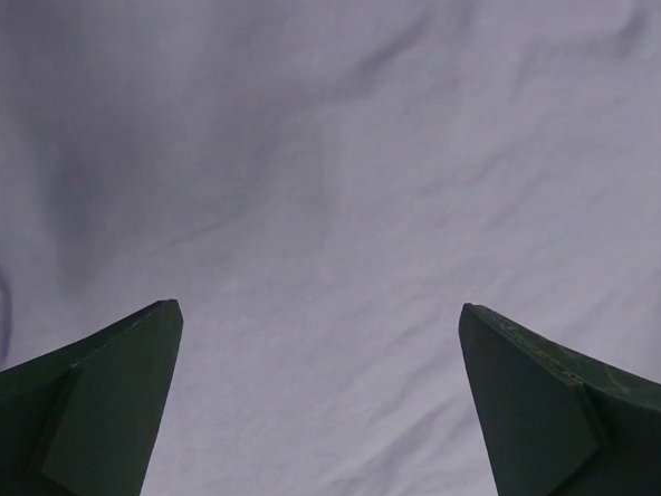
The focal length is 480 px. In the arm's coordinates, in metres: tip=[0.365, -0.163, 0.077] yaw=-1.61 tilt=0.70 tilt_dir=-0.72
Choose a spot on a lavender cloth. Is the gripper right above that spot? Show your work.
Lavender cloth: pixel (323, 182)
Where the gripper would land: (243, 244)
Gap right in the picture ≈ 0.038 m
Gap up in the picture ≈ 0.023 m
Picture right, in the arm's axes = (cos(yaw), sin(yaw)) = (cos(-1.61), sin(-1.61)) = (-0.039, -0.999)
Picture up, in the arm's axes = (-sin(yaw), cos(yaw)) = (0.999, -0.039)
Move = gap right · picture right + gap up · picture up = 0.038 · (-0.039, -0.999) + 0.023 · (0.999, -0.039) = (0.021, -0.039) m
New position = tip + move = (0.365, -0.163) + (0.021, -0.039) = (0.386, -0.202) m
Length of the move = √(0.021² + (-0.039)²) = 0.044 m
Lined up (within 0.02 m)? 0.044 ≥ 0.02, so no
